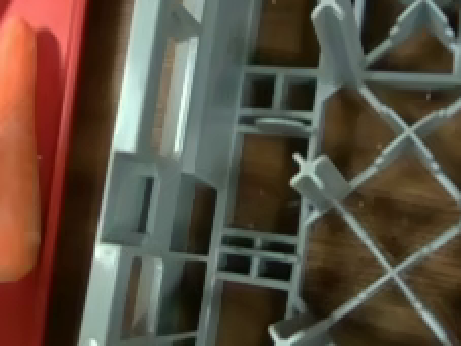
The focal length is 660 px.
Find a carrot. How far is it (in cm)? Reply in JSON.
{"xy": [3, 228], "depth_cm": 29.9}
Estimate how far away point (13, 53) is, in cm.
32.8
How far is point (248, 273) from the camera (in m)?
0.277
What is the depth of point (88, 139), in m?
0.328
